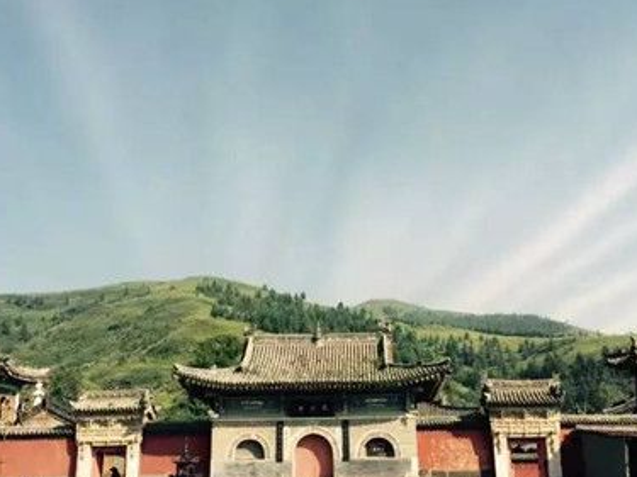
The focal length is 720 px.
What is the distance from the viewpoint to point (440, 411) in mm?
33290

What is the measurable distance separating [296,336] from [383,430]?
687 centimetres

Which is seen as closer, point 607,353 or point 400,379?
point 400,379

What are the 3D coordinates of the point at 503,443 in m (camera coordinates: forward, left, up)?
(31.22, -8.04, -8.94)

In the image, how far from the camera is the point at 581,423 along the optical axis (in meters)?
31.7

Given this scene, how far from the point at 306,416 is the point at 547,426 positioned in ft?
34.8

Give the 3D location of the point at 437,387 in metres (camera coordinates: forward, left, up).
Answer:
(33.23, -5.50, -6.94)

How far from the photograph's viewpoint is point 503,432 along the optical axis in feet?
103

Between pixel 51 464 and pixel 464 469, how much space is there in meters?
18.7

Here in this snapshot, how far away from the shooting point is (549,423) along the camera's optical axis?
31305 mm

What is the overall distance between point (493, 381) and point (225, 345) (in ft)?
141

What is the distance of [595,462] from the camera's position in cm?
2948

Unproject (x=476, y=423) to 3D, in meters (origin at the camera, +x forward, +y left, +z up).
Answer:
(32.08, -7.05, -8.28)

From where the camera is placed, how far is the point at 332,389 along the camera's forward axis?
105ft

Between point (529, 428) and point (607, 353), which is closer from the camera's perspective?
point (529, 428)

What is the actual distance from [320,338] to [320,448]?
19.5 ft

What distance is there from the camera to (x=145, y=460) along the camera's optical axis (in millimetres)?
32804

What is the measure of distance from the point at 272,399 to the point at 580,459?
540 inches

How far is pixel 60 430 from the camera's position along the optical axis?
33441 millimetres

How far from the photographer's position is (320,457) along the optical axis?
3227 centimetres
